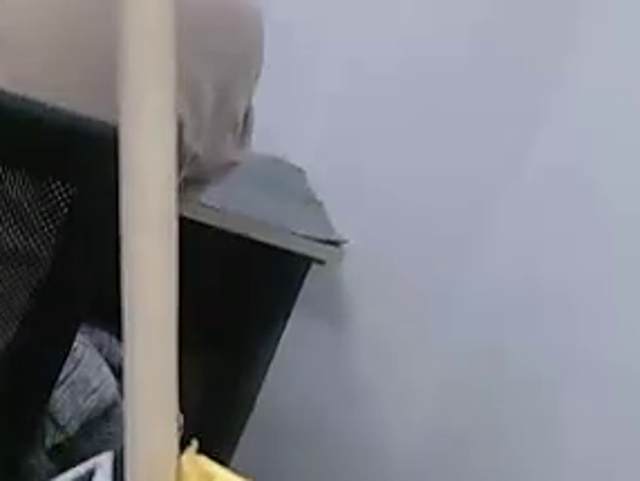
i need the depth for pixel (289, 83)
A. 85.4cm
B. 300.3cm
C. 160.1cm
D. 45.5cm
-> C.
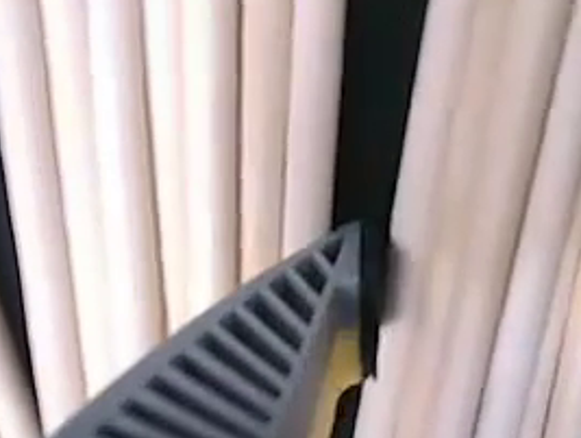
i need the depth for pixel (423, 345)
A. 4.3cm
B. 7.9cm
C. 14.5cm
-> C.
